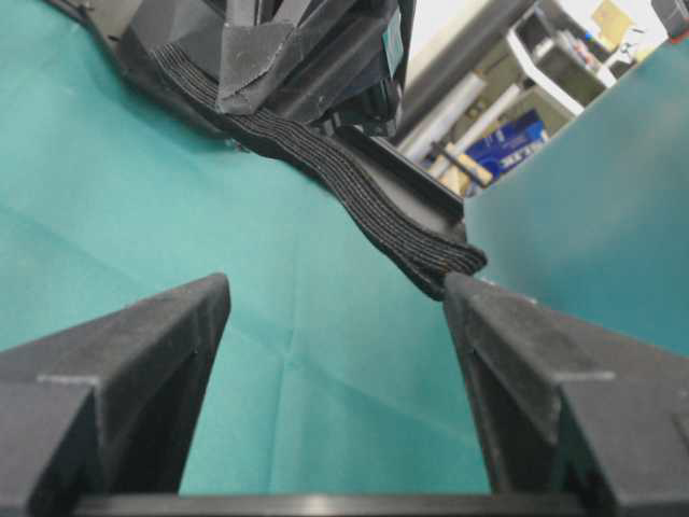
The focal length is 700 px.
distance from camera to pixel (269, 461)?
41.4cm
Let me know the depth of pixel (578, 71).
234.4cm
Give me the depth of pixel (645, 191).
63.3cm
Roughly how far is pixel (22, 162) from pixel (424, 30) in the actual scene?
249.7cm
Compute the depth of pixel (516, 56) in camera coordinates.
231.8cm
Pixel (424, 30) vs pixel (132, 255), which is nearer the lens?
pixel (132, 255)
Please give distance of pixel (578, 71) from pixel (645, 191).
188.3cm
